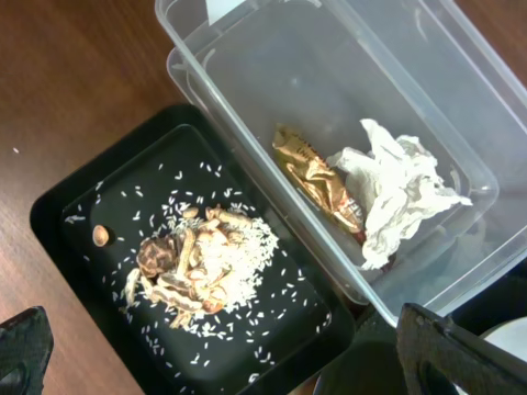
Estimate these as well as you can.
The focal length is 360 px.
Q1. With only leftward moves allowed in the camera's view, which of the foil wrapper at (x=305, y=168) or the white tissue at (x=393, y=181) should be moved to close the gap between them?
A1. the white tissue

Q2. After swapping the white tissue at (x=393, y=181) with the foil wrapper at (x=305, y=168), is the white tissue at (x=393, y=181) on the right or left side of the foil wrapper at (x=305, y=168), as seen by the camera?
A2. left

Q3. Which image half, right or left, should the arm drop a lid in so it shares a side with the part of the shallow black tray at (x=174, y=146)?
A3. left

